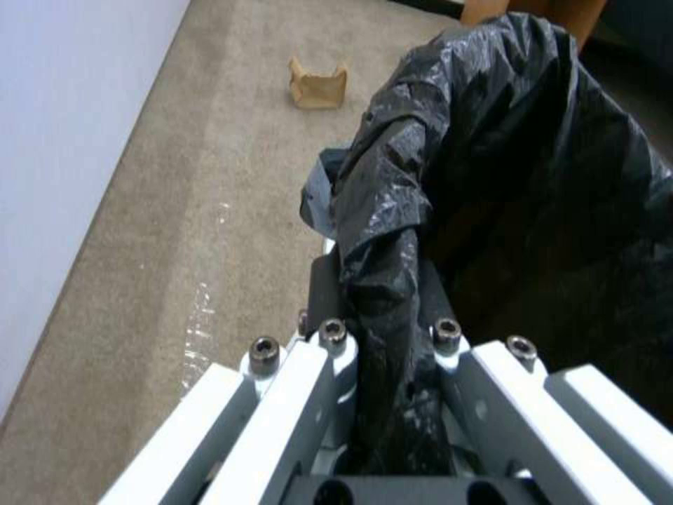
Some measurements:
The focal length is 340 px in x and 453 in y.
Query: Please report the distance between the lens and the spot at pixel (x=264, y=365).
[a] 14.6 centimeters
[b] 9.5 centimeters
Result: [b] 9.5 centimeters
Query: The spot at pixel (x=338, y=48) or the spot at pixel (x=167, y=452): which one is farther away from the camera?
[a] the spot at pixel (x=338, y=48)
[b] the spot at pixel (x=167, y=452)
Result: [a] the spot at pixel (x=338, y=48)
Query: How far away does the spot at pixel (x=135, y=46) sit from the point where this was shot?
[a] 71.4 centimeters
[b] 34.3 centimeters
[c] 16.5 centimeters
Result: [a] 71.4 centimeters
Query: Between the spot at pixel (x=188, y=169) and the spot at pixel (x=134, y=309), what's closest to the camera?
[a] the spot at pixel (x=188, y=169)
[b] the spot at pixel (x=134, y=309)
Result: [b] the spot at pixel (x=134, y=309)
